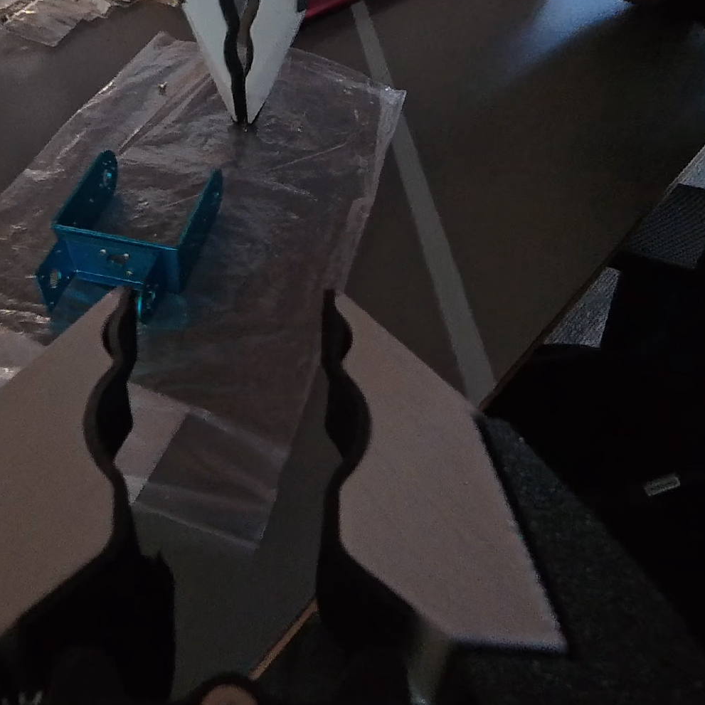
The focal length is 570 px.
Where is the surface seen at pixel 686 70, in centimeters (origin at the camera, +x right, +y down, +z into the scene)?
(20.7, -18.3, 42.4)

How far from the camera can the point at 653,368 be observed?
0.808 feet

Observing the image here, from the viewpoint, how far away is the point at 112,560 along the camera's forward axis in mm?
65

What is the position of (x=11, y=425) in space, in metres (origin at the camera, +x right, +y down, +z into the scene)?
(-0.054, 0.012, 0.081)

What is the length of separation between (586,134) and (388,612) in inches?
13.72

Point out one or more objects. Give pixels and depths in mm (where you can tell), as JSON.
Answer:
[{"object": "blue metal U-bracket", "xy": [123, 257], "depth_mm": 219}, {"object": "clear plastic bag", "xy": [278, 257]}]

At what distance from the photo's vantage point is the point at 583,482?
0.245m

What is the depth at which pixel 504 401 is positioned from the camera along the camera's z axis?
268mm

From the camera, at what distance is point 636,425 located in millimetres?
239

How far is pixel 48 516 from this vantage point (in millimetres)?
69

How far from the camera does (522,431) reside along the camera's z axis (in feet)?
0.861

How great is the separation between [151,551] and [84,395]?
99 mm

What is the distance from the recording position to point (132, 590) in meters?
0.159
